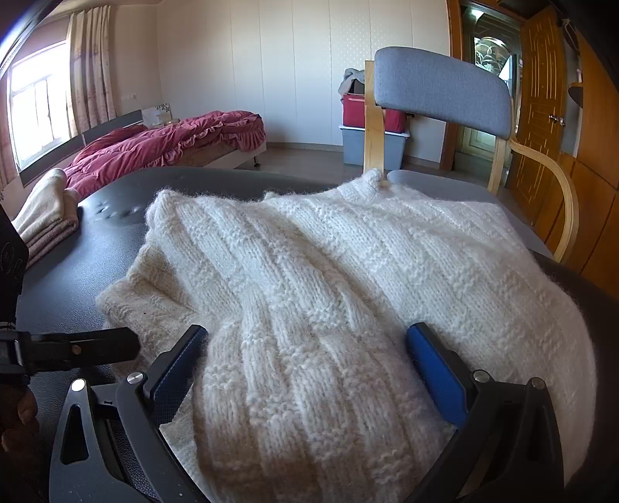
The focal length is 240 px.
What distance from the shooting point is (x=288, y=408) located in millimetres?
72

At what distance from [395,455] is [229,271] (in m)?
0.112

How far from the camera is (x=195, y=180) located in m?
0.393

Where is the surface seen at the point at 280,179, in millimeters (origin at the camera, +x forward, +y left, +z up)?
(350, 39, 121)

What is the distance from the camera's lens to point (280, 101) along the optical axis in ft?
6.910

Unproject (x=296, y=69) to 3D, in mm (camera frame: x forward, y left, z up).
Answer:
(1826, 93, 1890)

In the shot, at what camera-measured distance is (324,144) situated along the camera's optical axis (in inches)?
89.33

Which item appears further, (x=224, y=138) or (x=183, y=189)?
(x=224, y=138)

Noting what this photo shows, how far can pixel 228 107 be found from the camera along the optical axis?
2335mm

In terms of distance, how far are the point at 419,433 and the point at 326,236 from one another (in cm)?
10.6

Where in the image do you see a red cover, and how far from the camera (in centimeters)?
(166, 142), 100.0 centimeters

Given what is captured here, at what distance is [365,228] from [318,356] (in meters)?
0.073

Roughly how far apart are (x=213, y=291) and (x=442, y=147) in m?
2.395

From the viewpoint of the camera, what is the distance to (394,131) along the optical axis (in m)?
1.582

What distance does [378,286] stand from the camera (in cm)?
11.3

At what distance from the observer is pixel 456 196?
48.7 centimetres

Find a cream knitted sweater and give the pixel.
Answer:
(329, 271)

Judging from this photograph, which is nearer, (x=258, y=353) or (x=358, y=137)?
(x=258, y=353)
